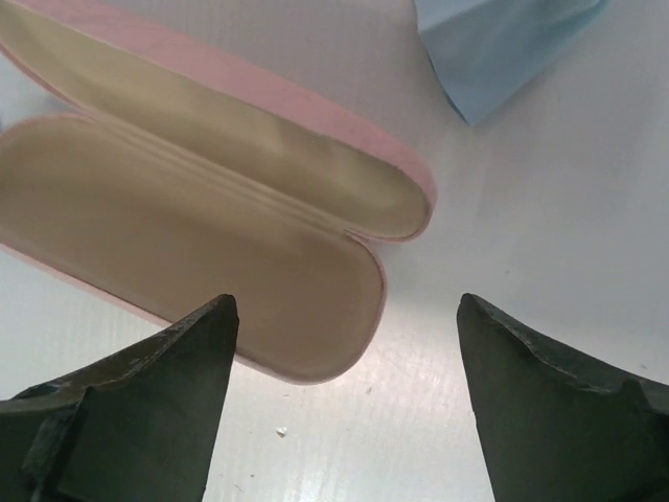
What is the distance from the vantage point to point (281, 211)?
17.3 cm

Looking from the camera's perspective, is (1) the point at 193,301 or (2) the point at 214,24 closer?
(1) the point at 193,301

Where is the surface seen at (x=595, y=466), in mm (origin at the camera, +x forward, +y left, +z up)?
(66, -40, -33)

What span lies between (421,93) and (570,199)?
6.8cm

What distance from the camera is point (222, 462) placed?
0.697 ft

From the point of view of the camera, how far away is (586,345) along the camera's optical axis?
172 mm

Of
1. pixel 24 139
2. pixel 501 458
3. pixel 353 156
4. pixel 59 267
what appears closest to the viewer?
pixel 501 458

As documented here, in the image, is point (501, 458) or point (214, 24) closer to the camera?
point (501, 458)

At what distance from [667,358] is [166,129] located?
0.680ft

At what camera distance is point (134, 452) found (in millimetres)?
78

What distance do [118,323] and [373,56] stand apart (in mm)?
160

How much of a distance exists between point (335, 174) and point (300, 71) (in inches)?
2.17

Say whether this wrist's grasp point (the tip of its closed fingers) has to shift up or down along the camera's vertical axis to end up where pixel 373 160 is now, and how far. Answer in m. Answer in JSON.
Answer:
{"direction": "up", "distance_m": 0.042}

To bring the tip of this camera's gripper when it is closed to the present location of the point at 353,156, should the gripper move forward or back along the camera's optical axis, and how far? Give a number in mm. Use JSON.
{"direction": "back", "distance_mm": 21}

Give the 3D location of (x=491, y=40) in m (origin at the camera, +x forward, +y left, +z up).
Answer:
(0.149, -0.053, 0.071)

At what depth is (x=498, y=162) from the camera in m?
0.17

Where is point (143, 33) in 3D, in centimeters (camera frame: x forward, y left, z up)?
(12.3, 5.2, 5.9)

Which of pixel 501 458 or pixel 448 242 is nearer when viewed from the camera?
pixel 501 458

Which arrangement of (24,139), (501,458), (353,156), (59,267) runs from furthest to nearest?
(24,139) → (59,267) → (353,156) → (501,458)

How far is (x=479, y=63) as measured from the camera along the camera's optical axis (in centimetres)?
15.2

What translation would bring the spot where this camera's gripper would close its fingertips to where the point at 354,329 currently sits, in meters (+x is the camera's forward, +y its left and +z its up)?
(0.008, -0.003, -0.010)

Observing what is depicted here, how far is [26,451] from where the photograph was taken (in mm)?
53

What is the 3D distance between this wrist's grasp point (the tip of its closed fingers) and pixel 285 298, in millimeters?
24

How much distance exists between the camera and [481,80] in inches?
6.08

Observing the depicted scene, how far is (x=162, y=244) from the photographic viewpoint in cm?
16.4

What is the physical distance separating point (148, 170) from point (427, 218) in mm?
110

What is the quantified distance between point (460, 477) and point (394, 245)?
0.11m
